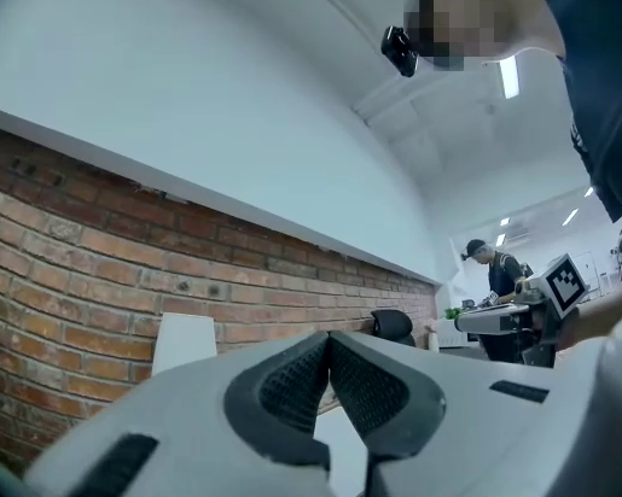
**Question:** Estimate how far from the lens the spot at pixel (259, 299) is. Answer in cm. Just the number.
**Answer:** 57.9

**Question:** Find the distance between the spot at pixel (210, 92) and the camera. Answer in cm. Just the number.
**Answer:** 45.7

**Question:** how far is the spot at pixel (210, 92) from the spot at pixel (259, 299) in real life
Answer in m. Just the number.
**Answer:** 0.723

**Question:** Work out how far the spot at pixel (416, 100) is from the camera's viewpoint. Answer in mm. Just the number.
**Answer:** 1417

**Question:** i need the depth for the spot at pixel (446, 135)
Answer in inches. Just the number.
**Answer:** 69.5

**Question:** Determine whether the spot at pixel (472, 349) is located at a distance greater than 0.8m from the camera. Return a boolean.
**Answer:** true

